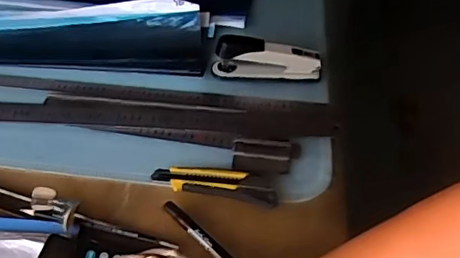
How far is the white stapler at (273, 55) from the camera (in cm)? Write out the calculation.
Edge pixels: (216, 55), (321, 59)
True span ≈ 14.9 cm
Span in pixels = √((321 - 216)² + (59 - 55)²) = 105 px
Focal length ≈ 500 px
Distance = focal length · true span / span in pixels = 500 · 14.9 / 105 = 71.0 cm
